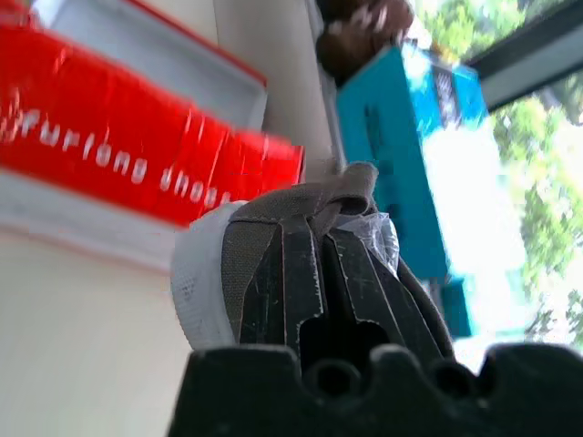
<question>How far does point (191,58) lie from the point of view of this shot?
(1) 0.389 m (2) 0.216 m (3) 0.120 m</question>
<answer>(1) 0.389 m</answer>
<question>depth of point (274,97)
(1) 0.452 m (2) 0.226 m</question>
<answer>(1) 0.452 m</answer>
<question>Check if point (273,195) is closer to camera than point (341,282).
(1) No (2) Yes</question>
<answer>(1) No</answer>
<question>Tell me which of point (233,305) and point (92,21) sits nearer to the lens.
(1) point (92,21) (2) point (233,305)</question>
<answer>(2) point (233,305)</answer>
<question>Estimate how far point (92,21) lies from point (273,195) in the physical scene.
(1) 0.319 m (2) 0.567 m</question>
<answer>(1) 0.319 m</answer>
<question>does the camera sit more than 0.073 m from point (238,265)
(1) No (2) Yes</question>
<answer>(2) Yes</answer>
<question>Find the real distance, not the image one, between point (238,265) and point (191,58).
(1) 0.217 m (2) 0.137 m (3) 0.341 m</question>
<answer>(3) 0.341 m</answer>
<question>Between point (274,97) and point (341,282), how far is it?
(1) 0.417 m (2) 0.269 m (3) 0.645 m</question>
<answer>(1) 0.417 m</answer>
